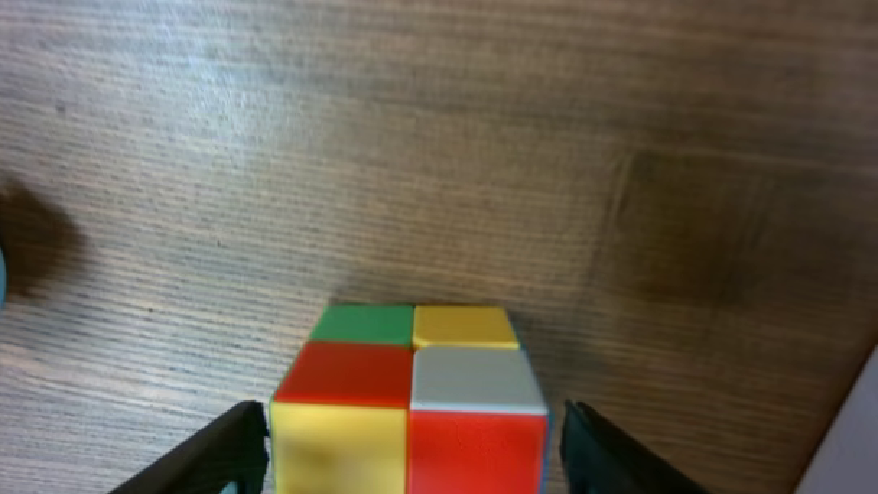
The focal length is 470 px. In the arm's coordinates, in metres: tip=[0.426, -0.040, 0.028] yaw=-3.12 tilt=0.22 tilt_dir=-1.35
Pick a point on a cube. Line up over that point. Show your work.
Cube: at (478, 408)
Going straight down, the gripper lands at: (412, 423)
Offset right in the image ≈ 0.012 m
Offset up in the image ≈ 0.011 m
Image right, in the arm's axes = (cos(yaw), sin(yaw)) = (cos(-3.12), sin(-3.12)) = (-1.000, -0.022)
Image up, in the arm's axes = (-sin(yaw), cos(yaw)) = (0.022, -1.000)
Move = offset right · image right + offset up · image up = 0.012 · (-1.000, -0.022) + 0.011 · (0.022, -1.000) = (-0.012, -0.011) m
New position = tip + move = (0.426, -0.040) + (-0.012, -0.011) = (0.414, -0.051) m
Distance to move = √((-0.012)² + (-0.011)²) = 0.016 m
Lined up before moving (within 0.02 m)? 0.016 < 0.02, so yes
